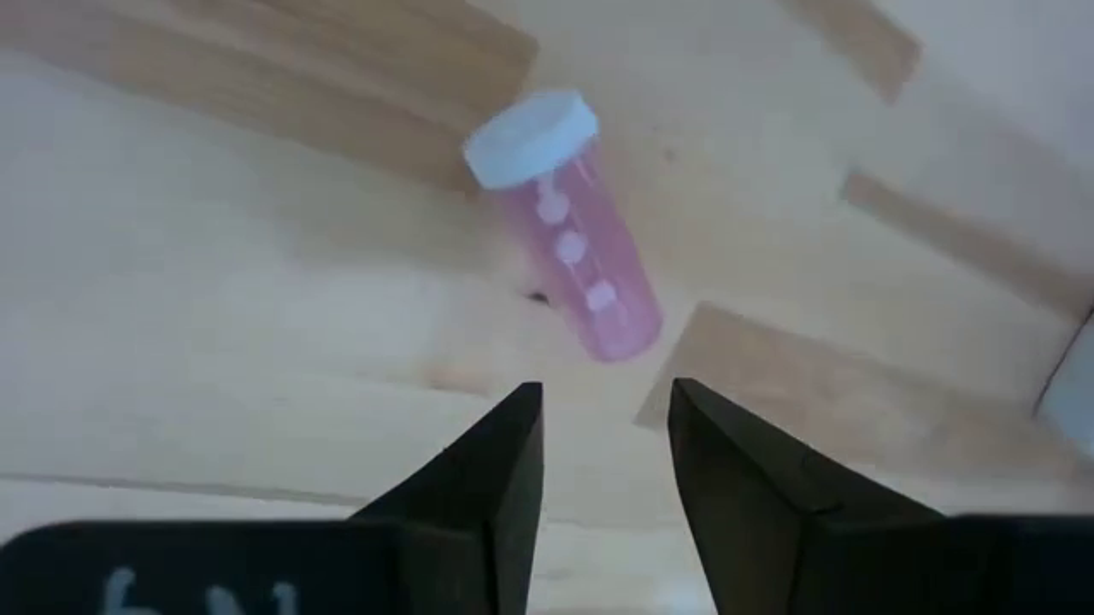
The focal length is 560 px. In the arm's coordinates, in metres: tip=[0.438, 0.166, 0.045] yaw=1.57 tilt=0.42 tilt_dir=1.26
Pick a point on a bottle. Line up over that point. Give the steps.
Bottle: pixel (573, 257)
Where the gripper would land: (526, 305)
Gap right in the picture ≈ 0.010 m
Gap up in the picture ≈ 0.015 m
Picture right, in the arm's axes = (cos(yaw), sin(yaw)) = (cos(1.57), sin(1.57)) = (0.001, 1.000)
Picture up, in the arm's axes = (-sin(yaw), cos(yaw)) = (-1.000, 0.001)
Move = gap right * picture right + gap up * picture up = 0.010 * (0.001, 1.000) + 0.015 * (-1.000, 0.001) = (-0.015, 0.010) m
Target = tip + move = (0.438, 0.166) + (-0.015, 0.010) = (0.423, 0.176) m
Length of the move = sqrt((-0.015)^2 + 0.010^2) = 0.018 m
Lined up before the move (within 0.02 m)? 0.018 < 0.02, so yes
